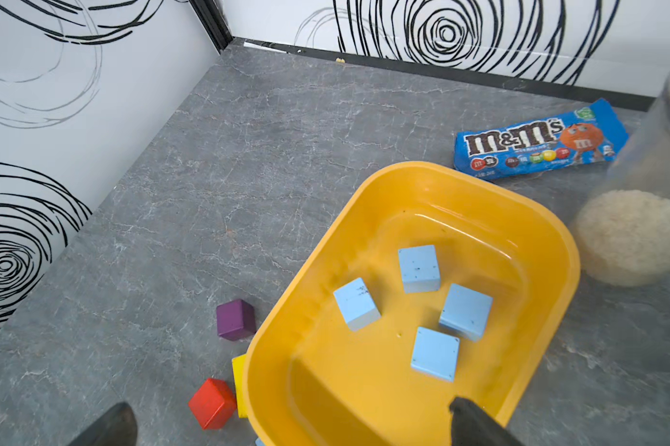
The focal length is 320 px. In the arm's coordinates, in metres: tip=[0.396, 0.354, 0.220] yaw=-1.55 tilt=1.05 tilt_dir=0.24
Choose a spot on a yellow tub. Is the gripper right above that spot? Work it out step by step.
Yellow tub: at (348, 416)
Where the gripper would land: (380, 432)
Offset right in the image ≈ -0.025 m
Offset up in the image ≈ 0.011 m
Image right, in the arm's axes = (cos(yaw), sin(yaw)) = (cos(-1.55), sin(-1.55)) = (0.021, -1.000)
Image up, in the arm's axes = (-sin(yaw), cos(yaw)) = (1.000, 0.021)
Move = offset right × image right + offset up × image up = -0.025 × (0.021, -1.000) + 0.011 × (1.000, 0.021) = (0.010, 0.025) m
Target = tip + move = (0.396, 0.354) + (0.010, 0.025) = (0.406, 0.379) m
Length of the move = √(0.010² + 0.025²) = 0.027 m
Lined up (within 0.02 m)? 0.027 ≥ 0.02, so no
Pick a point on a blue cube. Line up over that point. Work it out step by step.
Blue cube: at (415, 258)
Where the gripper would land: (380, 432)
Offset right in the image ≈ 0.050 m
Offset up in the image ≈ 0.120 m
Image right, in the arm's axes = (cos(yaw), sin(yaw)) = (cos(-1.55), sin(-1.55)) = (0.021, -1.000)
Image up, in the arm's axes = (-sin(yaw), cos(yaw)) = (1.000, 0.021)
Move = offset right × image right + offset up × image up = 0.050 × (0.021, -1.000) + 0.120 × (1.000, 0.021) = (0.121, -0.047) m
Target = tip + move = (0.396, 0.354) + (0.121, -0.047) = (0.517, 0.307) m
Length of the move = √(0.121² + (-0.047)²) = 0.130 m
Lined up before the move (within 0.02 m)? 0.130 ≥ 0.02, so no
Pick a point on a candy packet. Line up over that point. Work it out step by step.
Candy packet: at (579, 137)
Where the gripper would land: (380, 432)
Offset right in the image ≈ 0.207 m
Offset up in the image ≈ 0.216 m
Image right, in the arm's axes = (cos(yaw), sin(yaw)) = (cos(-1.55), sin(-1.55)) = (0.021, -1.000)
Image up, in the arm's axes = (-sin(yaw), cos(yaw)) = (1.000, 0.021)
Move = offset right × image right + offset up × image up = 0.207 × (0.021, -1.000) + 0.216 × (1.000, 0.021) = (0.220, -0.202) m
Target = tip + move = (0.396, 0.354) + (0.220, -0.202) = (0.616, 0.152) m
Length of the move = √(0.220² + (-0.202)²) = 0.299 m
Lined up before the move (within 0.02 m)? 0.299 ≥ 0.02, so no
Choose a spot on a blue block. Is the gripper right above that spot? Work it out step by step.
Blue block: at (435, 354)
Where the gripper would land: (380, 432)
Offset right in the image ≈ 0.050 m
Offset up in the image ≈ 0.047 m
Image right, in the arm's axes = (cos(yaw), sin(yaw)) = (cos(-1.55), sin(-1.55)) = (0.021, -1.000)
Image up, in the arm's axes = (-sin(yaw), cos(yaw)) = (1.000, 0.021)
Move = offset right × image right + offset up × image up = 0.050 × (0.021, -1.000) + 0.047 × (1.000, 0.021) = (0.048, -0.049) m
Target = tip + move = (0.396, 0.354) + (0.048, -0.049) = (0.444, 0.305) m
Length of the move = √(0.048² + (-0.049)²) = 0.069 m
Lined up (within 0.02 m)? 0.069 ≥ 0.02, so no
